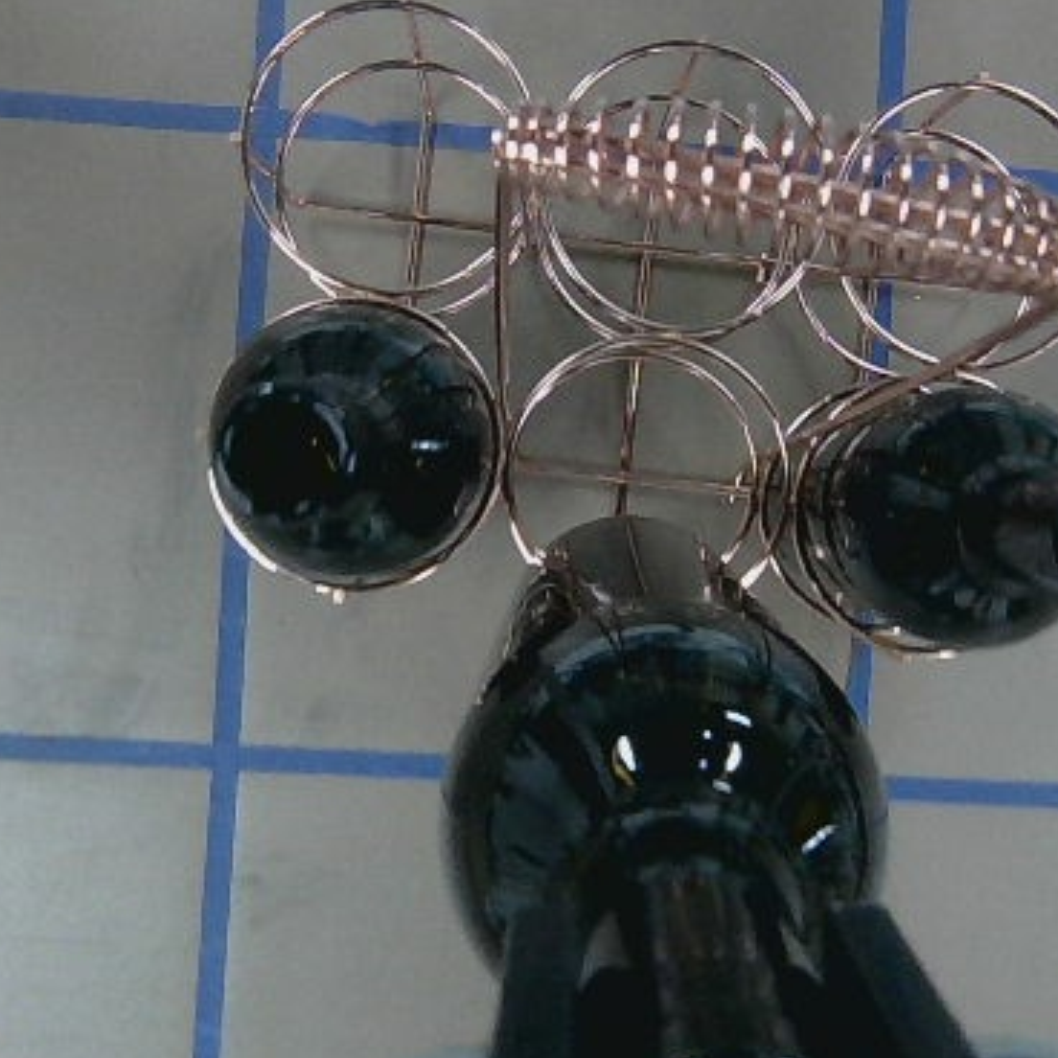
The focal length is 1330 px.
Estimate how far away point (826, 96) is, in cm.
50.8
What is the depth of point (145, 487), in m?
0.49
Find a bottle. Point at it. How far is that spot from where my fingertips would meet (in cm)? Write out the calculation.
Where the fingertips would meet: at (705, 986), depth ≈ 16.0 cm
Bottle: at (352, 424), depth ≈ 26.9 cm
Forward = object depth − fingertip depth = 26.9 − 16.0 = 10.9 cm
Right of the fingertips ≈ -6.4 cm
Down from the fingertips ≈ -7.3 cm
Distance = √(forward² + right² + down²) = √(10.9² + (-6.4)² + (-7.3)²) = 14.6 cm
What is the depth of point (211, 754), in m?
0.50
